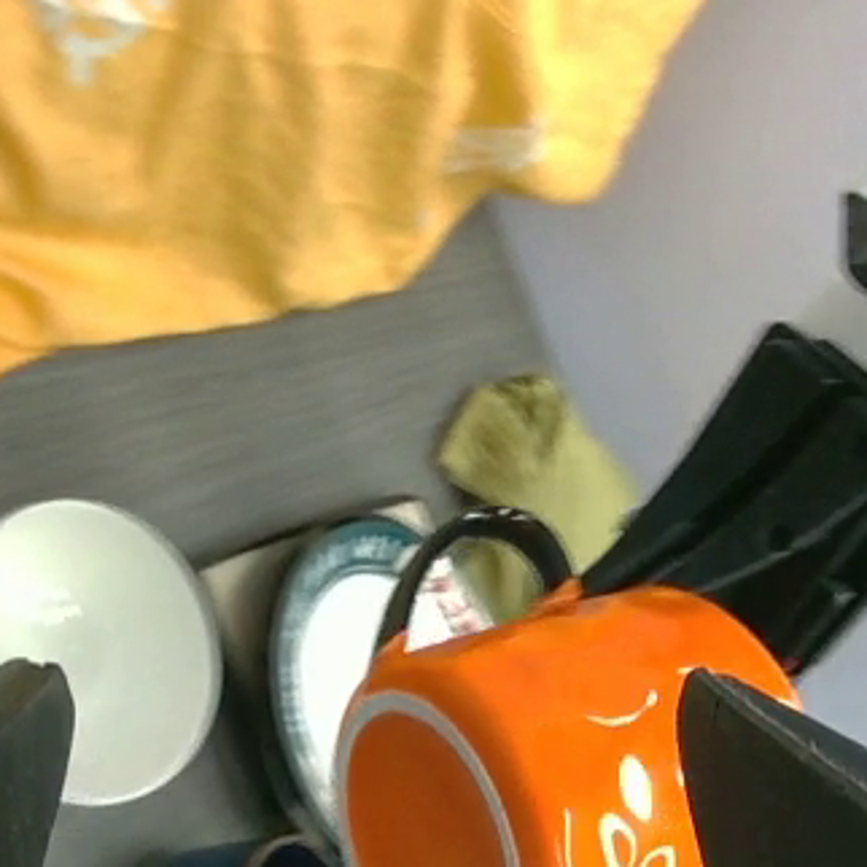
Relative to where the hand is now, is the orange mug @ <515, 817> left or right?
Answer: Right.
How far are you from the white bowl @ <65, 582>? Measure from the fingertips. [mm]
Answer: 304 mm.
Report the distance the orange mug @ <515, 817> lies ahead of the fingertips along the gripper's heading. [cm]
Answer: 1.0 cm.
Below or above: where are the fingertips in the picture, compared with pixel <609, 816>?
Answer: Above.
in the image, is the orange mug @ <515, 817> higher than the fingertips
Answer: No.
